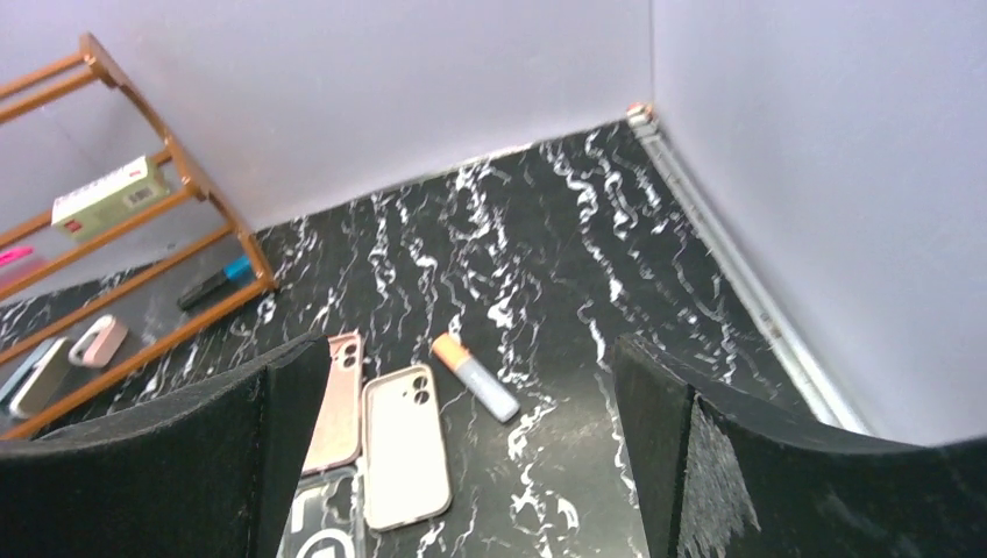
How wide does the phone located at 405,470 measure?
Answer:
7.9 centimetres
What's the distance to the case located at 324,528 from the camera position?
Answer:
44.3 centimetres
